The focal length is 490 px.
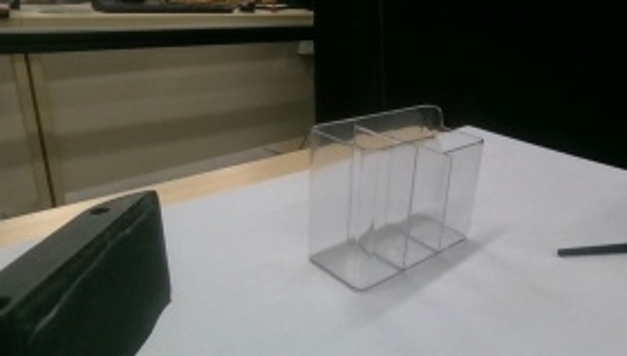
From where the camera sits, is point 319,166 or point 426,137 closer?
point 319,166

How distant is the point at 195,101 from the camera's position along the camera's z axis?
1.683 metres

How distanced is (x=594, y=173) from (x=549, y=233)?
0.190m

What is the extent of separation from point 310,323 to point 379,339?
4.2cm

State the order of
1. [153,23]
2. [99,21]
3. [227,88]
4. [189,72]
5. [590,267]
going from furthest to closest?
[227,88] > [189,72] > [153,23] > [99,21] > [590,267]

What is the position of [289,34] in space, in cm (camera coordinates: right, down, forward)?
(-6.5, -41.6, 141.6)

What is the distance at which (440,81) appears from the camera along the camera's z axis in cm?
123.7

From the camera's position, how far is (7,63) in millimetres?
1287

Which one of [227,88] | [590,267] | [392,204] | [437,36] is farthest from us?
[227,88]

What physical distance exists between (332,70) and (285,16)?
317mm

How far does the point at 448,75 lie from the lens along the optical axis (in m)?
1.208

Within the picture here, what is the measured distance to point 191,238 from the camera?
0.384m

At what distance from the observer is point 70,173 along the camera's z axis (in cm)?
148.1

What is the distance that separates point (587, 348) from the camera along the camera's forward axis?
270 millimetres

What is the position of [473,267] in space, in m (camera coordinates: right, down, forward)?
(0.119, 0.066, 0.351)

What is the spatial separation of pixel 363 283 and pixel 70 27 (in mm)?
1230

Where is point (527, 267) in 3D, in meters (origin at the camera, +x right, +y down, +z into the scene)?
(0.160, 0.067, 0.351)

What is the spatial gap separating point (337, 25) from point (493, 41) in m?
0.493

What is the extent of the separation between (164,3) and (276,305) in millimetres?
1652

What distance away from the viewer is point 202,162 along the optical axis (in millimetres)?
1772

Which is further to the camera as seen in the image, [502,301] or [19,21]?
[19,21]

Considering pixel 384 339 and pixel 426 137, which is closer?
pixel 384 339

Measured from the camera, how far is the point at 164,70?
1.581m
